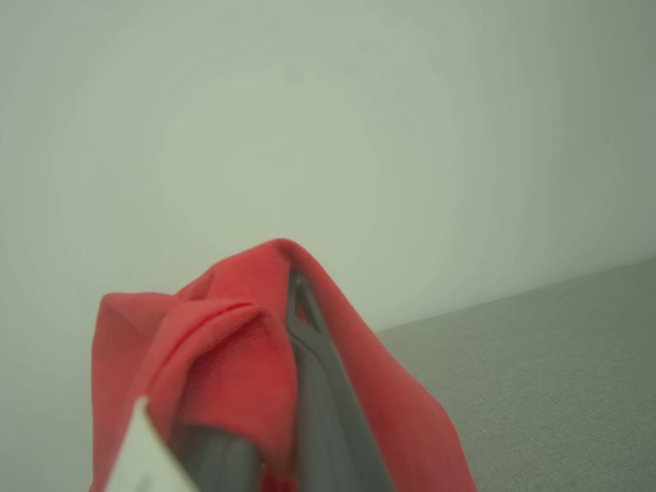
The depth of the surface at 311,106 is 0.551 m.
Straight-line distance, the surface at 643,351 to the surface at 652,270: 0.315 m.
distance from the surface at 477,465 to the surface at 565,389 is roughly 0.144 m
